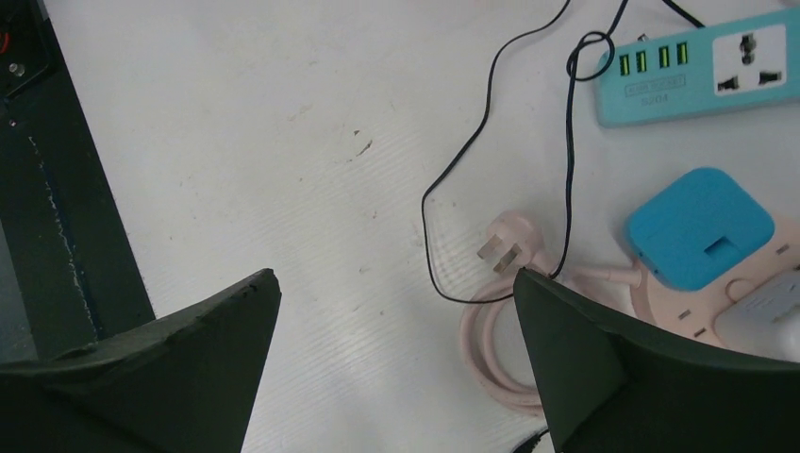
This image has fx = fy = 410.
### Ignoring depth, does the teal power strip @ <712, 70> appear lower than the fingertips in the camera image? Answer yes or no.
No

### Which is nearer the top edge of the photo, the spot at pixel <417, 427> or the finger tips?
The finger tips

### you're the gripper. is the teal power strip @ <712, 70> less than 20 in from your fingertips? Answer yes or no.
Yes

